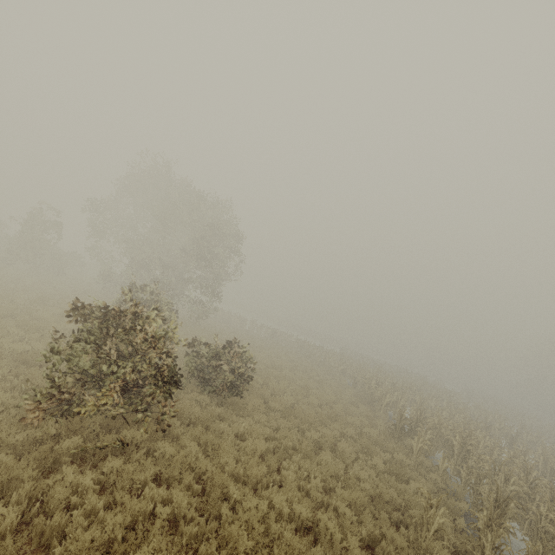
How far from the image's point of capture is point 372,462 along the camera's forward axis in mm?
9727

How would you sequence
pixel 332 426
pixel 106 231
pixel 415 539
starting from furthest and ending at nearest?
pixel 106 231, pixel 332 426, pixel 415 539

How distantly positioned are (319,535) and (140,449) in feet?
15.2

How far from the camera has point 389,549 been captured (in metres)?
6.16

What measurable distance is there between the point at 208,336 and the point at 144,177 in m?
19.0

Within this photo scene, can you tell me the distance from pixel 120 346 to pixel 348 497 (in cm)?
711

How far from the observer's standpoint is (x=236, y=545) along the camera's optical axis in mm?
4828

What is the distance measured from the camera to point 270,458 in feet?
27.5

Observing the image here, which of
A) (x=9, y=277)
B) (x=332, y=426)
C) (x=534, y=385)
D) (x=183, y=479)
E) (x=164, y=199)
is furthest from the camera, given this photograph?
(x=534, y=385)

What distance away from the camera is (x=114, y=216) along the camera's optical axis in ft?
98.8

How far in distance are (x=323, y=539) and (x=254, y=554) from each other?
1780mm

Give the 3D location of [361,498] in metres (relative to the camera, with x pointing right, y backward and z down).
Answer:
(2.37, -7.88, 6.26)

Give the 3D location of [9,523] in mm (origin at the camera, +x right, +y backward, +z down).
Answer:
(-3978, -4113, 3644)

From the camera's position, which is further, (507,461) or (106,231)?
(106,231)

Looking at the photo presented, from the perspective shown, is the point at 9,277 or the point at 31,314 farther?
the point at 9,277

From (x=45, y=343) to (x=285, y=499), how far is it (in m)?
10.6

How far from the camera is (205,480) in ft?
21.4

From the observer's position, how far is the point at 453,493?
10.6m

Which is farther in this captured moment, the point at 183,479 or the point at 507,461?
the point at 507,461

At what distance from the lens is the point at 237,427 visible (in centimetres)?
925

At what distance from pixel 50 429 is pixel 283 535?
5.47 m

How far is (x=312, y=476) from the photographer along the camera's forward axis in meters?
7.94

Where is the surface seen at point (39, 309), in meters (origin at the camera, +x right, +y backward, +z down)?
(-12.60, -14.69, 1.68)
